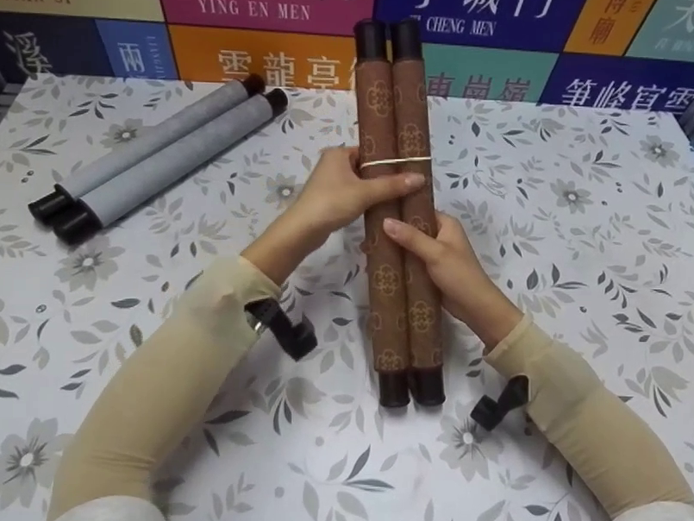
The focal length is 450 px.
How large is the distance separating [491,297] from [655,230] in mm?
400

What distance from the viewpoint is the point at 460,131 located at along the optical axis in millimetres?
743

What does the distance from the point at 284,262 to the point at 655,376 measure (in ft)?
1.49

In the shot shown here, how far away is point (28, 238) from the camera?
0.57m

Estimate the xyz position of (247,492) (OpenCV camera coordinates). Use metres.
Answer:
(-0.092, 0.215, 0.418)

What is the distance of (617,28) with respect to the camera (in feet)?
2.30

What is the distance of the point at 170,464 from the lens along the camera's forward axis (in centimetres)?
42.4

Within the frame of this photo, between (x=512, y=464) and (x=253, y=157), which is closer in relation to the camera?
(x=512, y=464)

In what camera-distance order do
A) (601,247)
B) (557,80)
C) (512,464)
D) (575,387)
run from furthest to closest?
(557,80), (601,247), (512,464), (575,387)

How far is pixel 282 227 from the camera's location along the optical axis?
38.8 cm

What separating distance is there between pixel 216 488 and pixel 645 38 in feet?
2.85

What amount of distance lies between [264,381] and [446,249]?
234 mm

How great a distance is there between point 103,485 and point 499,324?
344 mm

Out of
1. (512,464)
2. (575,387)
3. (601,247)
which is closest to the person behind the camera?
(575,387)

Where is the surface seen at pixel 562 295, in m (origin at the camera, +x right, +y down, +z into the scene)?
(0.276, 0.045, 0.572)

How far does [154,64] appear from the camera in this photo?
74.7 cm

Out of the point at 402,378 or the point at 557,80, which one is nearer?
the point at 402,378

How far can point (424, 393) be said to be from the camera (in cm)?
46.3

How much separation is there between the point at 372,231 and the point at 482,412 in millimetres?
207

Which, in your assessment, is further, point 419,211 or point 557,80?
point 557,80

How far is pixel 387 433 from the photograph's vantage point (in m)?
0.46

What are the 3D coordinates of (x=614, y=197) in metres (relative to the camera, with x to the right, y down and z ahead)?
(0.407, -0.095, 0.684)

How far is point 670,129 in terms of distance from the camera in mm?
795
